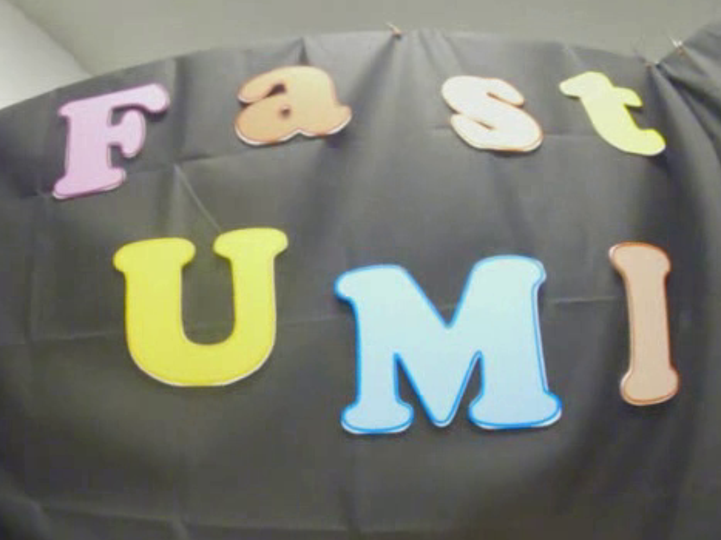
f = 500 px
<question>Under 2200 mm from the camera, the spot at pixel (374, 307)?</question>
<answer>yes</answer>
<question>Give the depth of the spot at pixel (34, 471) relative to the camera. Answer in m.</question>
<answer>0.768 m from the camera.</answer>
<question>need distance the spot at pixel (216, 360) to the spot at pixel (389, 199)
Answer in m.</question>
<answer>About 0.538 m apart.</answer>
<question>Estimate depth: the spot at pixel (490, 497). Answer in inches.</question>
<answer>It's roughly 31.5 in from the lens.</answer>
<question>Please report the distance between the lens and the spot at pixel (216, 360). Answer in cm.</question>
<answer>That's 91.9 cm.</answer>
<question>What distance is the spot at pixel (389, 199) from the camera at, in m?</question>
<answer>Depth: 1.069 m.</answer>
